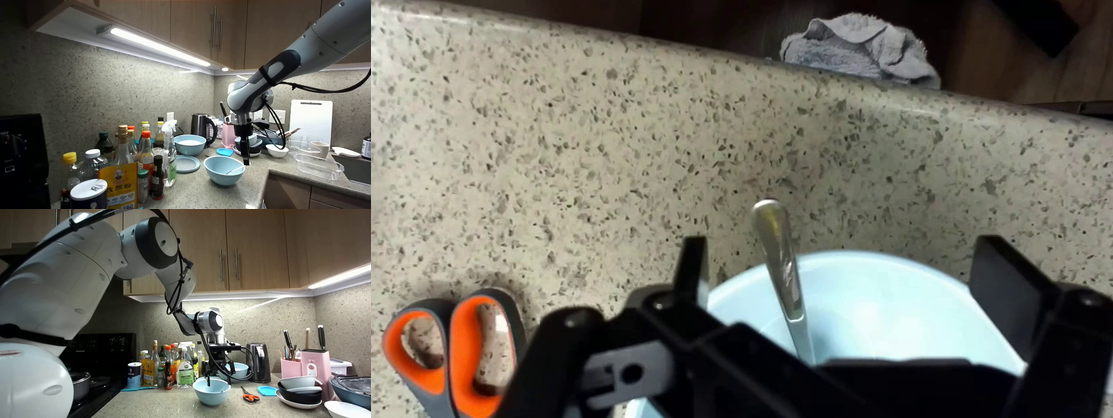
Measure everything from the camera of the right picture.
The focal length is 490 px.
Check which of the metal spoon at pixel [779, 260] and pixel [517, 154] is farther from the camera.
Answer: Looks like pixel [517, 154].
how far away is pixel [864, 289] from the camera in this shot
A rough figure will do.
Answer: 0.25 metres, roughly.
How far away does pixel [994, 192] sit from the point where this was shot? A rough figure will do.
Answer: The depth is 0.27 metres.
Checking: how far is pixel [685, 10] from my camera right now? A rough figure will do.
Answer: I'd say 1.06 metres.
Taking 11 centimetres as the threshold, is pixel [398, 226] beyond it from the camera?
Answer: Yep.
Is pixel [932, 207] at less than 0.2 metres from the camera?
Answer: Nope.
